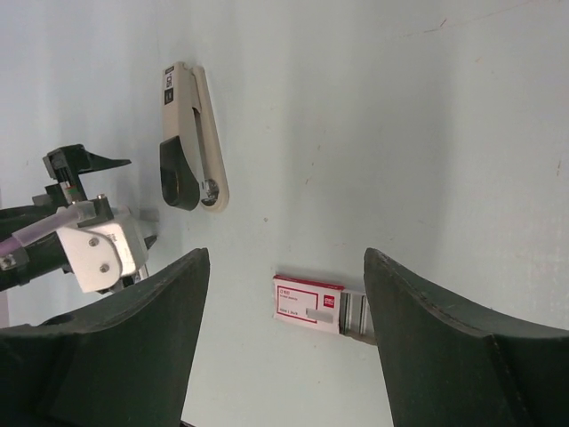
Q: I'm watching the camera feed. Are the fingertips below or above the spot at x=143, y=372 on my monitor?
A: In the 2D image, the fingertips are above the spot at x=143, y=372.
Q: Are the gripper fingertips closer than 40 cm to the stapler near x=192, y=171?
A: Yes
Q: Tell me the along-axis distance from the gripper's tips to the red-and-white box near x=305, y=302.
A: Something like 5.1 cm.
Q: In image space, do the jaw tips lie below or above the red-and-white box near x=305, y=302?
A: The jaw tips appear above the red-and-white box near x=305, y=302 in the photo.
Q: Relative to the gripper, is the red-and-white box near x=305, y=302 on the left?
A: No
